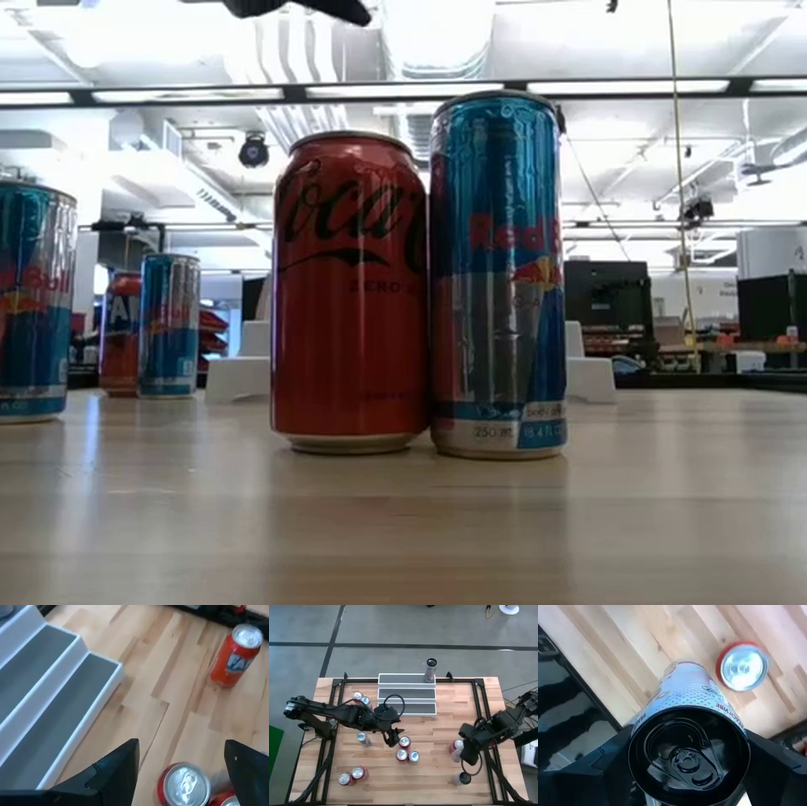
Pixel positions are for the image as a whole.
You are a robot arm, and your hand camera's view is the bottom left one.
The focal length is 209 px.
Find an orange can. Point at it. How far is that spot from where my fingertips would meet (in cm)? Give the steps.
Where the fingertips would meet: at (182, 748), depth ≈ 11.0 cm
Orange can: at (234, 655), depth ≈ 36.9 cm
Ahead = object depth − fingertip depth = 36.9 − 11.0 = 25.9 cm
Right of the fingertips ≈ 11.6 cm
Down from the fingertips ≈ -11.9 cm
Straight-line distance = √(ahead² + right² + down²) = √(25.9² + 11.6² + (-11.9)²) = 30.8 cm
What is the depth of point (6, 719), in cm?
29.6
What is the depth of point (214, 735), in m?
0.40
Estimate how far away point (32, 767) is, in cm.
30.6
